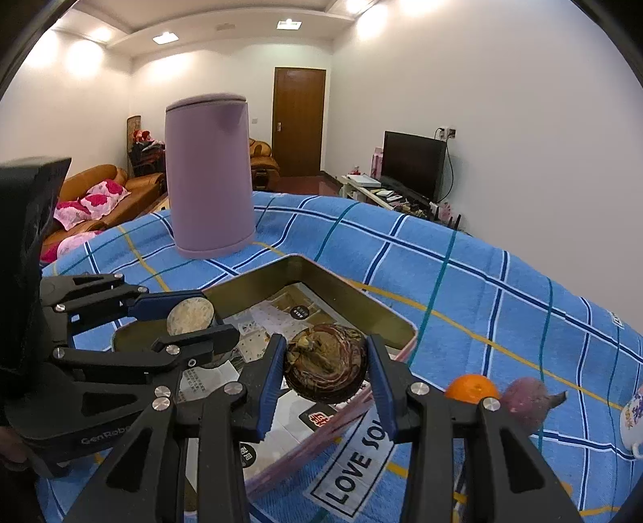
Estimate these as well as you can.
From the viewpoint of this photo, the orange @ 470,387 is 138 mm away.
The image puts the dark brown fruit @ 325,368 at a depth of 99 mm.
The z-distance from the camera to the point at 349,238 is 323 mm.
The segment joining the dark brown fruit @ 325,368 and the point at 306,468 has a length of 89 mm.
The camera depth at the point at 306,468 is 118 mm.
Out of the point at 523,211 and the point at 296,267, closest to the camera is the point at 296,267.
